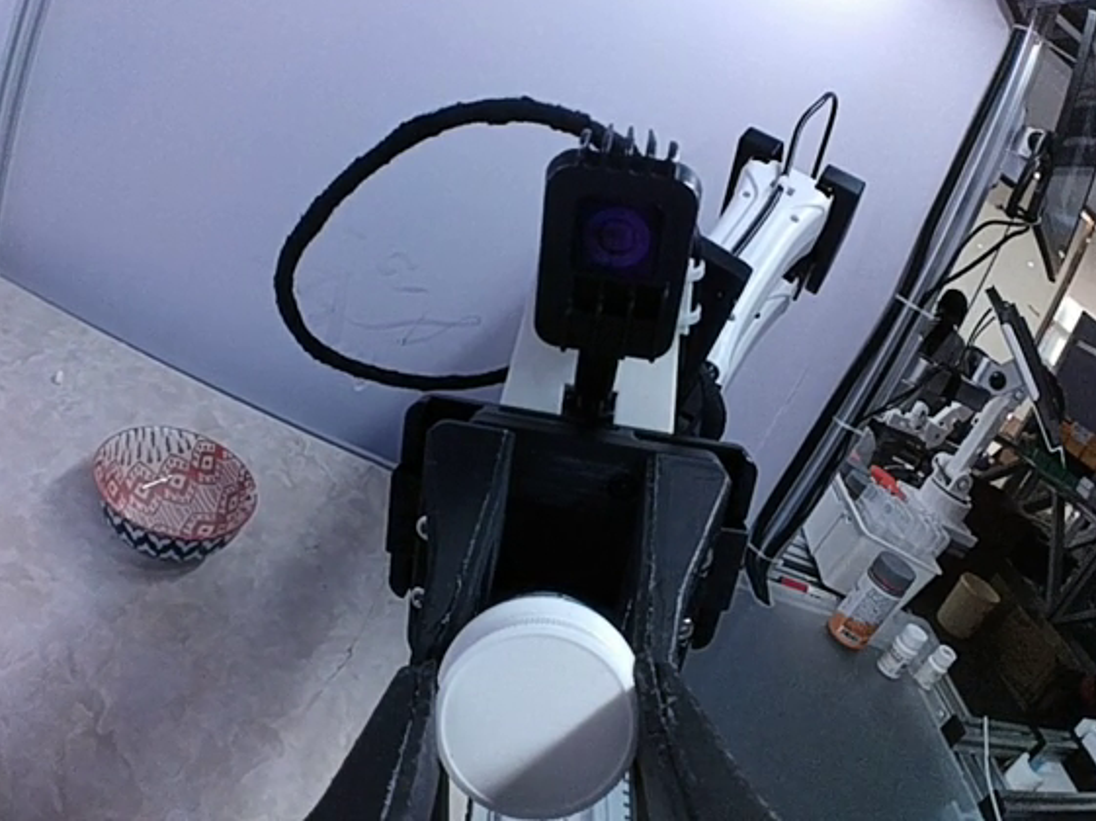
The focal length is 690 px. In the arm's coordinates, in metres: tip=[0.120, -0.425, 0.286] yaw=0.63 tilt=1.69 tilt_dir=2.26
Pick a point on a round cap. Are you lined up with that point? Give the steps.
Round cap: pixel (534, 694)
Spot straight below the gripper: (534, 694)
Error right in the picture ≈ -0.003 m
Error up in the picture ≈ -0.009 m
Picture right, in the arm's axes = (cos(yaw), sin(yaw)) = (cos(0.63), sin(0.63)) = (0.808, 0.589)
Picture up, in the arm's axes = (-sin(yaw), cos(yaw)) = (-0.589, 0.808)
Move = error right × picture right + error up × picture up = -0.003 × (0.808, 0.589) + (-0.009) × (-0.589, 0.808) = (0.003, -0.009) m
Target = tip + move = (0.120, -0.425) + (0.003, -0.009) = (0.123, -0.434) m
Length of the move = √(0.003² + (-0.009)²) = 0.009 m
Lined up (within 0.02 m)? 0.009 < 0.02, so yes
